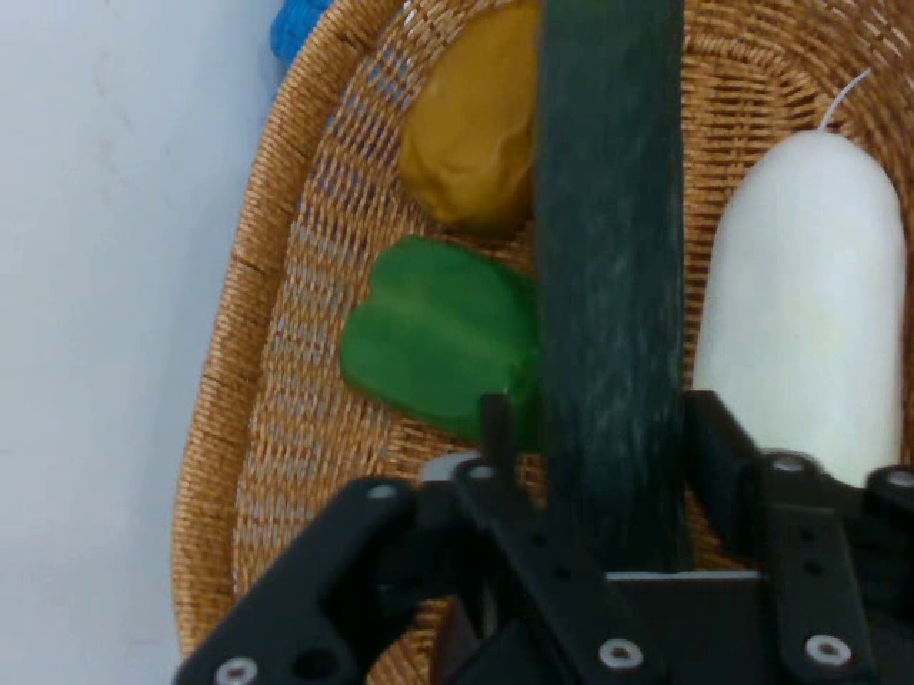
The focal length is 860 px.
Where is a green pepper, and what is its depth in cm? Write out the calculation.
Pixel: (436, 344)
Edge pixels: (425, 422), (497, 262)
Size in pixels = sqrt((497 - 425)**2 + (422 - 262)**2) = 175 px
Physical size ~ 6.0 cm
Distance from the camera = focal length * physical size / size in pixels = 860 * 6.0 / 175 = 29.5 cm
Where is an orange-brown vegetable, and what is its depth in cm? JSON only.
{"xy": [466, 134], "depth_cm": 31.5}
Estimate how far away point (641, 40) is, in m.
0.18
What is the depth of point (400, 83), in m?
0.35
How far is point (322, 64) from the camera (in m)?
0.33
